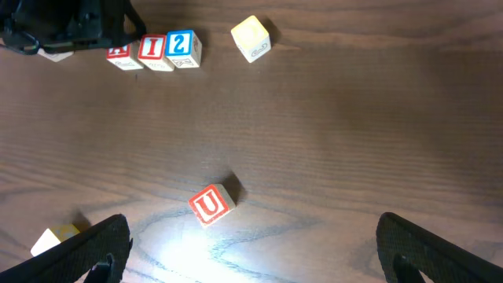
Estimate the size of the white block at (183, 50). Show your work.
True size ≈ 4.0 cm
Edge pixels: (183, 31), (183, 67)
Size in the image = 67 − 31 = 36 px
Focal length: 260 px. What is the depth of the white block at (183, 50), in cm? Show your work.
Depth = focal length × true size / size in the image = 260 × 4.0 / 36 = 28.9 cm
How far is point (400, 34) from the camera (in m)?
0.27
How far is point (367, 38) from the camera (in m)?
0.27
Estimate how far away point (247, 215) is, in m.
0.26
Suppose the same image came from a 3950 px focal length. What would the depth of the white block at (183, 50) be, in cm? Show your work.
Depth = focal length × true size / size in the image = 3950 × 4.0 / 36 = 438.9 cm
